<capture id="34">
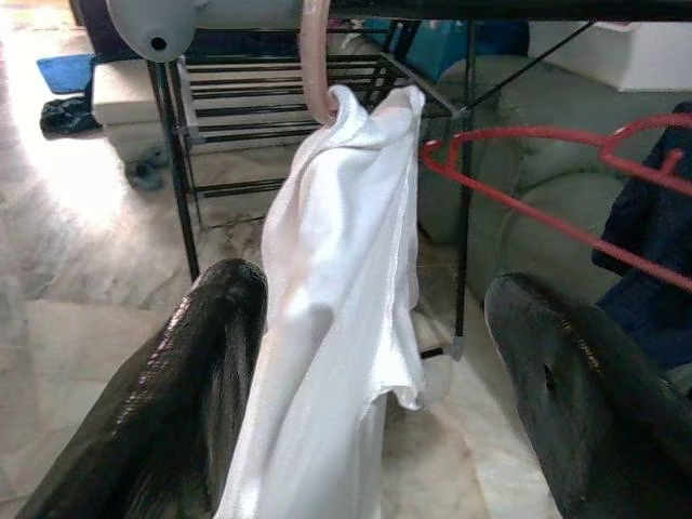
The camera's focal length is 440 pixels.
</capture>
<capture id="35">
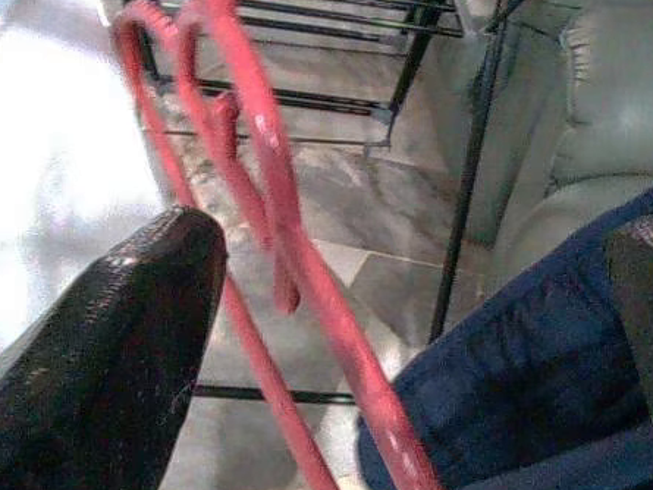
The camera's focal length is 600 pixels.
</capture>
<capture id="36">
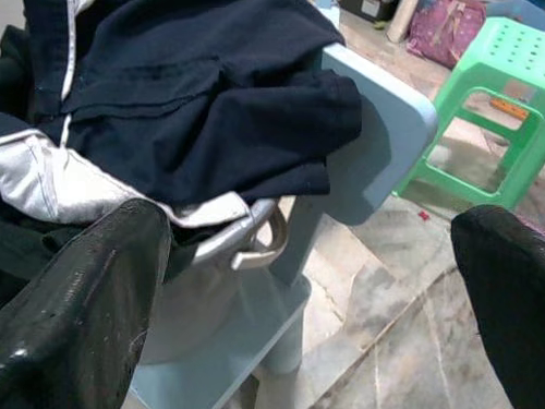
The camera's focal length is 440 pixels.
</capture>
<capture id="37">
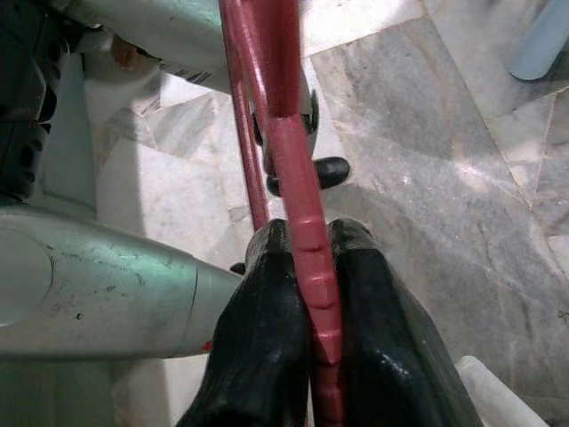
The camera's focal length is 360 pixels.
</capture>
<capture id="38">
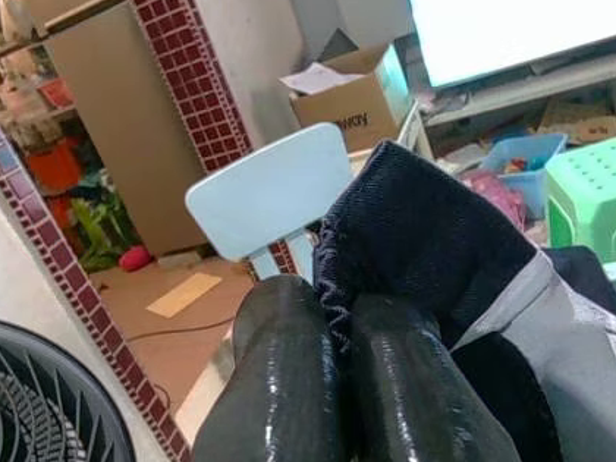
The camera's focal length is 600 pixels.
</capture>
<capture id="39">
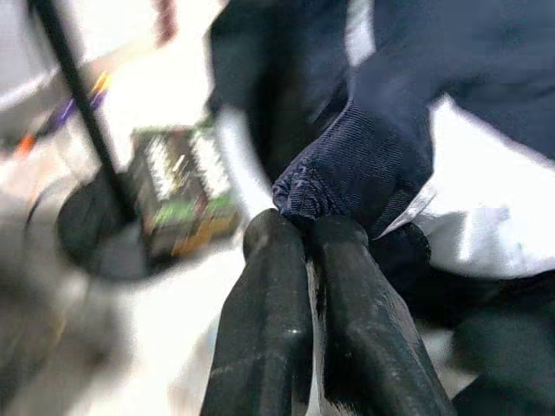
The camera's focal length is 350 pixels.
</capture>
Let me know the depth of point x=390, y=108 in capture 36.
about 40.7 cm
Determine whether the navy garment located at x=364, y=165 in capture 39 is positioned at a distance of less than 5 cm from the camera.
no
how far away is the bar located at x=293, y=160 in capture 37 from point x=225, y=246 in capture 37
about 77.1 cm
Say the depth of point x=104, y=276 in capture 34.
about 109.9 cm
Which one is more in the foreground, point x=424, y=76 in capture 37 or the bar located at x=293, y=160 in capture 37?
the bar located at x=293, y=160 in capture 37
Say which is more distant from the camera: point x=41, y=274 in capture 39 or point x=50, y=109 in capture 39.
point x=50, y=109 in capture 39
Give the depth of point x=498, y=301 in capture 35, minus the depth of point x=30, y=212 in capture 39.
-57.8 cm
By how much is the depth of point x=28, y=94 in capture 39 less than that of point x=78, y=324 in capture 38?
26.5 cm
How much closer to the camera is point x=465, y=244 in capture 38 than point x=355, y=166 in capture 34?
12.7 cm
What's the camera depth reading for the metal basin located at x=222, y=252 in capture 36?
about 34.0 cm
